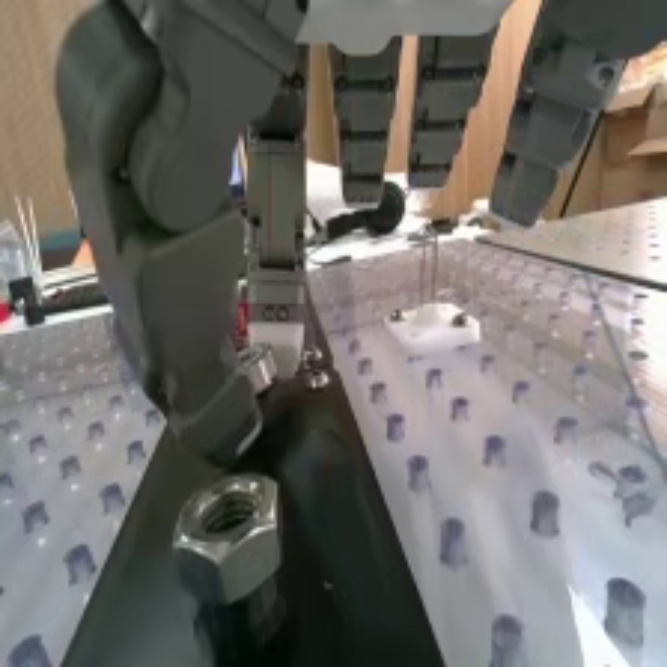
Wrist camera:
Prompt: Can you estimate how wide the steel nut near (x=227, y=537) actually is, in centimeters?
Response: 1.8

